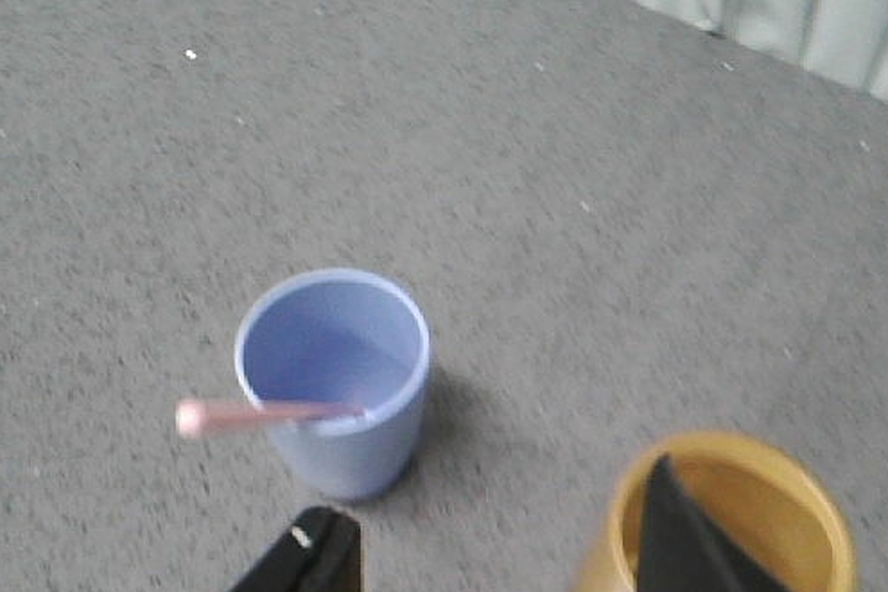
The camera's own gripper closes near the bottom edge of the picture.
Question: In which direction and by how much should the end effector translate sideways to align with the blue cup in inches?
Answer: left 2.8 inches

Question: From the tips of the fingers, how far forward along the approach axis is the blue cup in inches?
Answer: 11.1 inches

